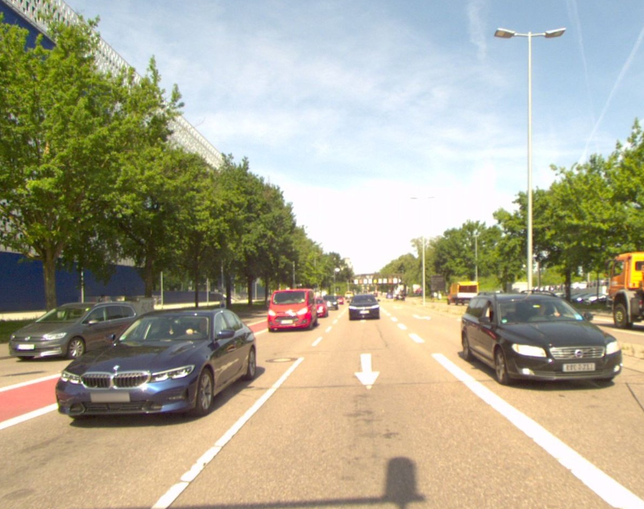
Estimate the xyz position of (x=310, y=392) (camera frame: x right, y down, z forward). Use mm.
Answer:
(-151, 2436, 8459)

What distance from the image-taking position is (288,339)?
1931 centimetres

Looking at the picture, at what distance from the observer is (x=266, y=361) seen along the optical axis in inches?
508

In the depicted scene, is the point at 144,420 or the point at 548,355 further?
the point at 548,355

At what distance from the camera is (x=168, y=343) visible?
8752 mm

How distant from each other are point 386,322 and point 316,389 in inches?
715

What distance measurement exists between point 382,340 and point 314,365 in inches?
224

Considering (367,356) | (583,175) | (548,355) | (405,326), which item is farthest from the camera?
(583,175)

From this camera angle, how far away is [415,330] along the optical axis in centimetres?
2071

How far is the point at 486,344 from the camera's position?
8673mm

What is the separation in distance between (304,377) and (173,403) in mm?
4484

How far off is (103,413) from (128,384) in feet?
1.37

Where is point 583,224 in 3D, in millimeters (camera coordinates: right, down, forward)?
(16833, -1848, 30603)

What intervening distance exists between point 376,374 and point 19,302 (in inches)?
1607

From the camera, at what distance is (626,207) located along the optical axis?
27.8 metres

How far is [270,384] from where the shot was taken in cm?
954

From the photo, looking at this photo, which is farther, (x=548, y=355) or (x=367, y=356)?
(x=367, y=356)

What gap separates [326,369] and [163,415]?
5644 millimetres

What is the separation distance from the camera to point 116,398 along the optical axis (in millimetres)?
5961

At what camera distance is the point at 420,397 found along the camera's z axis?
304 inches

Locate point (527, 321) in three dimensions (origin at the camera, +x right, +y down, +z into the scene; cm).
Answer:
(421, 137, 958)

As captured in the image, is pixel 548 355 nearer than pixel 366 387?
Yes

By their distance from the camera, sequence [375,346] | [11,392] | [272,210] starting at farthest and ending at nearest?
1. [272,210]
2. [375,346]
3. [11,392]
